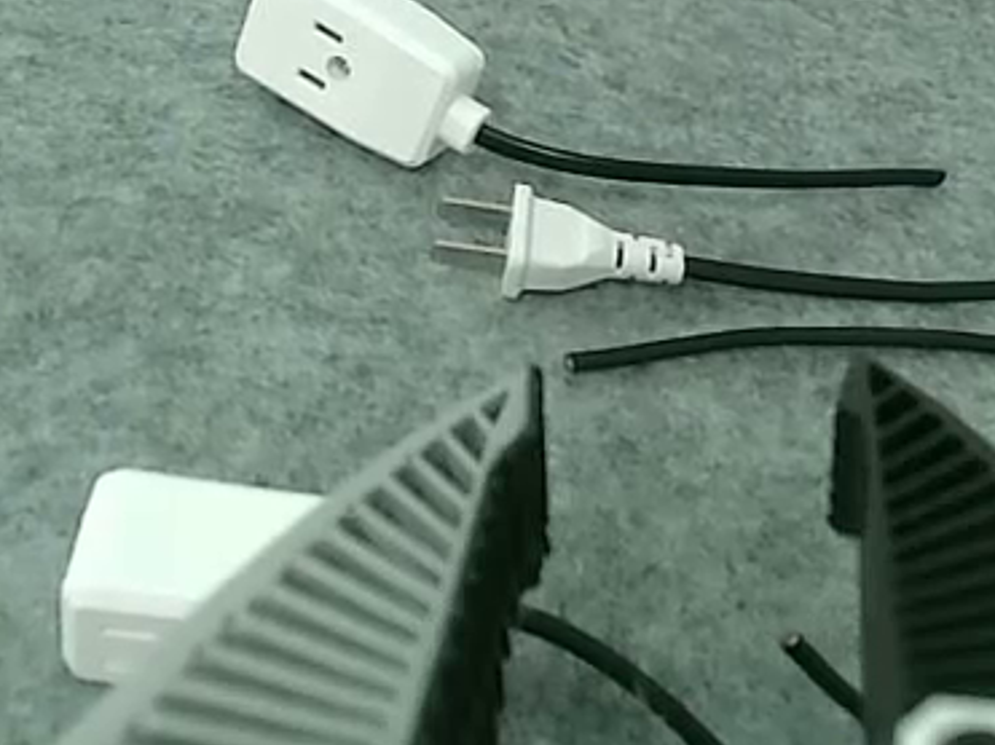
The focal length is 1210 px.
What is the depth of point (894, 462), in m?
0.112
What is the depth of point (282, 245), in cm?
24.9
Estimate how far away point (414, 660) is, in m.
0.086
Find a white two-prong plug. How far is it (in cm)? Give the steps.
Position in the image: (556, 247)
Edge pixels: (555, 202), (562, 290)
Size in the image = √((562 − 555)² + (290 − 202)²) = 88 px
Physical size ≈ 1.9 cm
Depth = focal length × physical size ÷ size in the image = 1210 × 1.9 ÷ 88 = 26.1 cm
